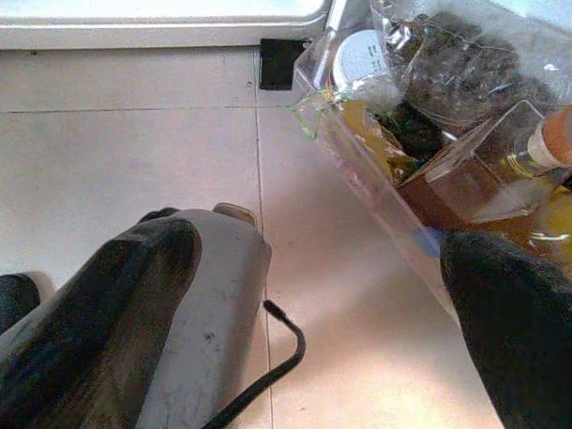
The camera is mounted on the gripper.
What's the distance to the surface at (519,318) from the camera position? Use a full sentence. Measured from the camera, the surface at (519,318) is 6.9 cm away.
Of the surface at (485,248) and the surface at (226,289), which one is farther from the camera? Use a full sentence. Of the surface at (226,289) and the surface at (485,248), the camera is farther from the surface at (226,289).
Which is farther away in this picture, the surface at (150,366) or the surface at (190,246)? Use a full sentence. Between the surface at (190,246) and the surface at (150,366), the one that lies farther from the camera is the surface at (190,246).
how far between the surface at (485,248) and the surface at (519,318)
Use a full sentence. distance from the surface at (485,248) to the surface at (519,318) is roughly 1.8 cm
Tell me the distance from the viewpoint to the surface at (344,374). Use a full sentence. The range from the camera to the surface at (344,374) is 53.6 cm.
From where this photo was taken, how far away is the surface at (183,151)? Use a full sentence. The surface at (183,151) lies at roughly 58.6 cm from the camera.
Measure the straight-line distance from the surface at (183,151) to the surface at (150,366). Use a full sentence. The 3D distance between the surface at (183,151) and the surface at (150,366) comes to 53.8 cm.
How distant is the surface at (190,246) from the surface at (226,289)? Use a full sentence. The estimated distance from the surface at (190,246) to the surface at (226,289) is 5.0 cm.
